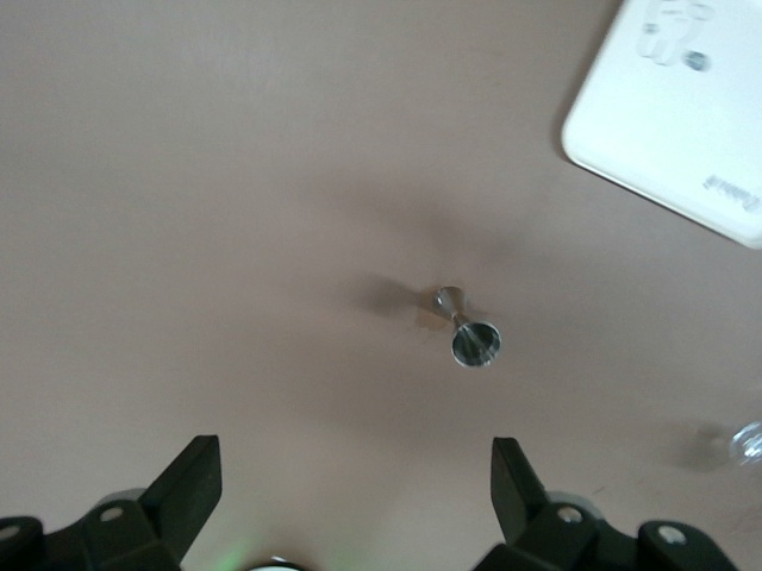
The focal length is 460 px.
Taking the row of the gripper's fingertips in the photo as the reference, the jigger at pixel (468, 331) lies above it.
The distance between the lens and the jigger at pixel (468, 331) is 16.7 inches.
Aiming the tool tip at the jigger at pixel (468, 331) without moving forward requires 3.4 inches right and 0.1 inches up.
